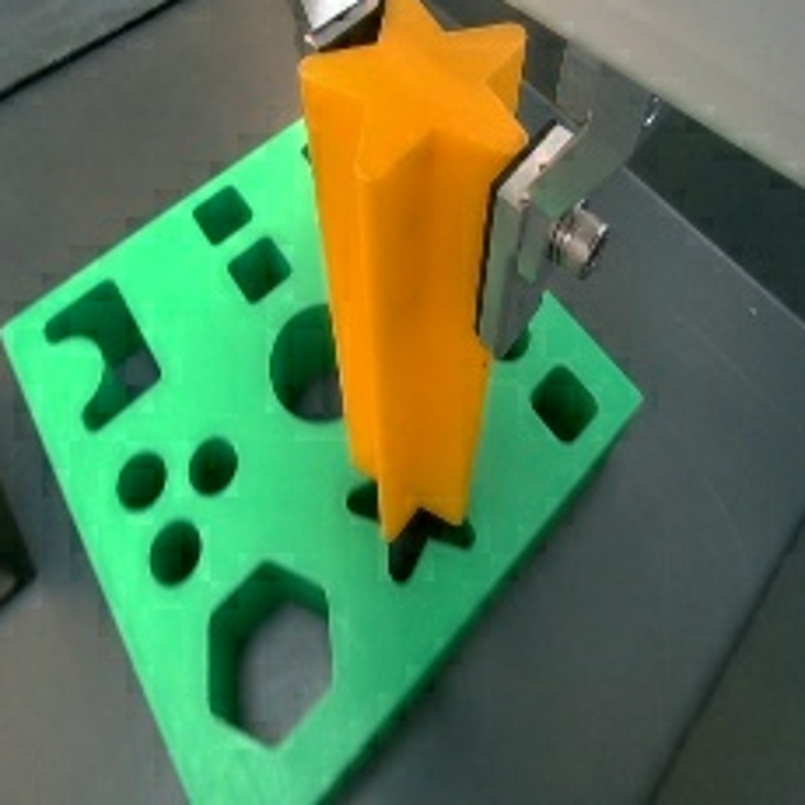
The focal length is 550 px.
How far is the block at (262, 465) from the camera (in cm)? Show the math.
Actual size ≈ 24.4 cm
Edge pixels: (46, 297), (468, 626)
Apparent size = sqrt((468 - 46)^2 + (626 - 297)^2) = 535 px
Distance from the camera = focal length * actual size / apparent size = 550 * 24.4 / 535 = 25.1 cm
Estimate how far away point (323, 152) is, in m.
0.13
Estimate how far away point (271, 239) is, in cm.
30.1
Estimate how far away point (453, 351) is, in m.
0.15
